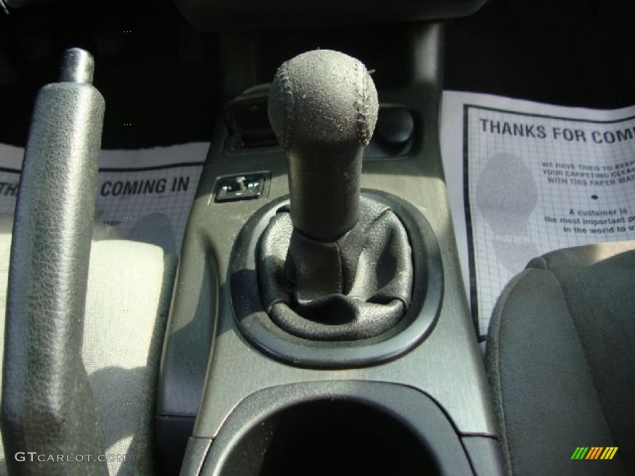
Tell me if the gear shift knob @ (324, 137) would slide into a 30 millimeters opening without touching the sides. No.
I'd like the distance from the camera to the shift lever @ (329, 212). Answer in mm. 507 millimeters.
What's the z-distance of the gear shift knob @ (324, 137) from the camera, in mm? 461 millimeters.
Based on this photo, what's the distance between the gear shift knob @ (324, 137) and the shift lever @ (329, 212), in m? 0.058 meters.
